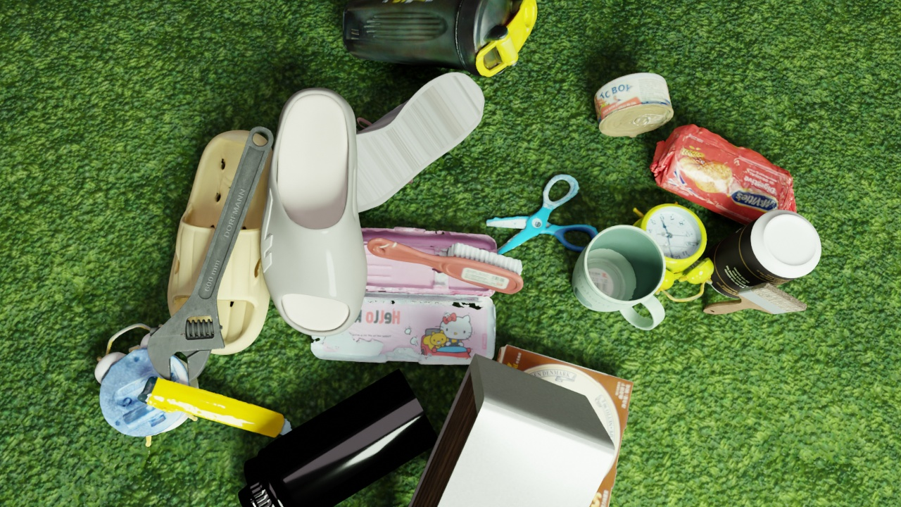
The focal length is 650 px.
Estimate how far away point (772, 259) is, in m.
0.66
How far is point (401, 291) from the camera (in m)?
0.70
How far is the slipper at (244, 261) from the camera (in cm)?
70.8
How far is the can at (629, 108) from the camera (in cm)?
76.3
